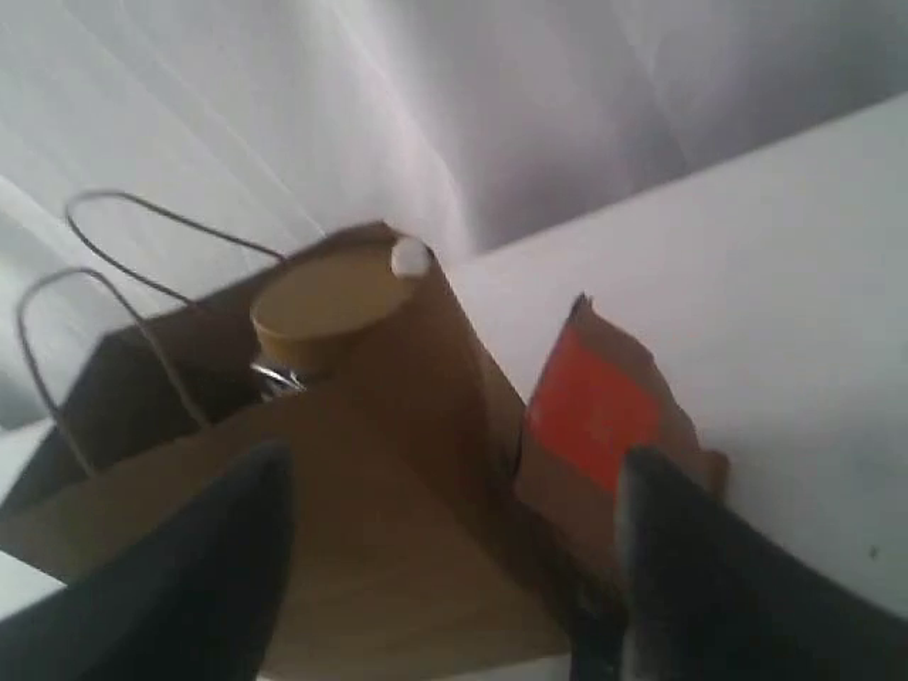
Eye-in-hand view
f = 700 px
To get to the white cap at (x=409, y=256), does the pouch at (x=610, y=412) need to travel up or down in the frame?
Answer:
up
Which direction, right or left, would a robot push the bag at (x=371, y=569) to get it to the pouch at (x=610, y=412)?
Answer:
right
The pouch at (x=610, y=412) doesn't move. Which direction in the frame, up or down, does the bag at (x=371, y=569) have to travel to reach it?
Answer:
up
For the pouch at (x=610, y=412) to end up at the white cap at (x=409, y=256), does it shift right or left?
Answer:
left
Can you tell me whether moving the gripper 7.1 inches forward would bring its fingertips beyond the pouch at (x=610, y=412)?
Answer:
no
